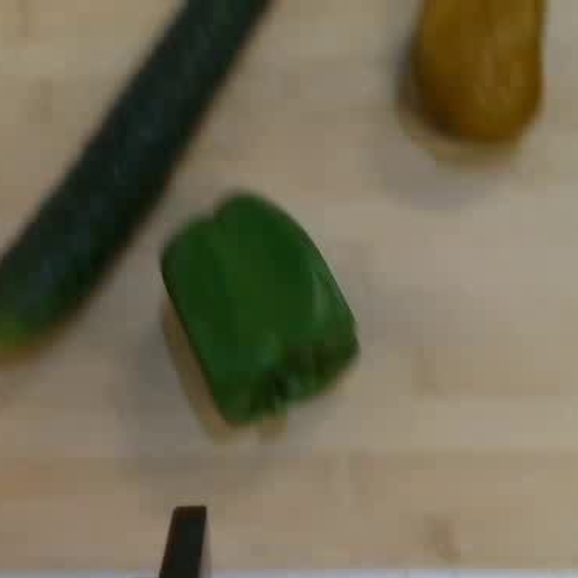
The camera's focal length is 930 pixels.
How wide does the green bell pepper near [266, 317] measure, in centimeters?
Roughly 6.1 cm.
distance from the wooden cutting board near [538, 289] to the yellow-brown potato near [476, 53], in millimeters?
Roughly 104 mm in a straight line.
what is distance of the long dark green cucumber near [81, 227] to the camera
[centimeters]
39.8 cm or so.
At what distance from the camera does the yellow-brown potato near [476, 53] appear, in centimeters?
About 38.1 cm.
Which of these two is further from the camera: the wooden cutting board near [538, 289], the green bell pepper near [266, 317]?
That would be the wooden cutting board.
